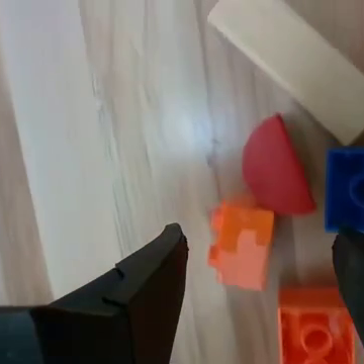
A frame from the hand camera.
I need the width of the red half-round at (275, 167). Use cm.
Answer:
2.2 centimetres
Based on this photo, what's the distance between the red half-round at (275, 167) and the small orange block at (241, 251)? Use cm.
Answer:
3.4 centimetres
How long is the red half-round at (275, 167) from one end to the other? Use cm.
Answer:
3.4 centimetres
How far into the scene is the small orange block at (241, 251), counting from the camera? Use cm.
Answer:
12.3 centimetres
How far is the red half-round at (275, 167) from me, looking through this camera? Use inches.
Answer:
4.6 inches
